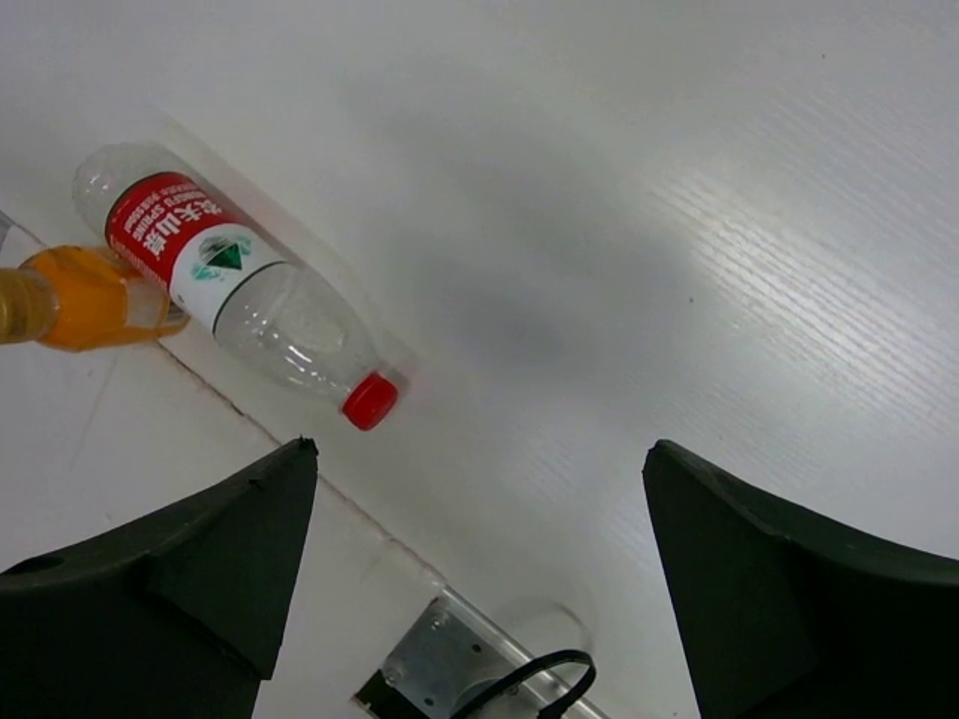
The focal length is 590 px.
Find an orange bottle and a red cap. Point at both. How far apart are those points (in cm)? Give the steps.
Orange bottle: pixel (71, 298), depth ~ 32.5 cm
Red cap: pixel (375, 396), depth ~ 33.3 cm
Offset in the image plane ~ 17.7 cm
Depth offset = 33.3 - 32.5 = 0.8 cm
Total distance = sqrt(offset in the image plane**2 + depth offset**2) = sqrt(17.7**2 + 0.8**2) = 17.7 cm
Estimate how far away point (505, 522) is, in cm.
36.6
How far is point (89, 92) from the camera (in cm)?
39.0
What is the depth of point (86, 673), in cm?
6.4
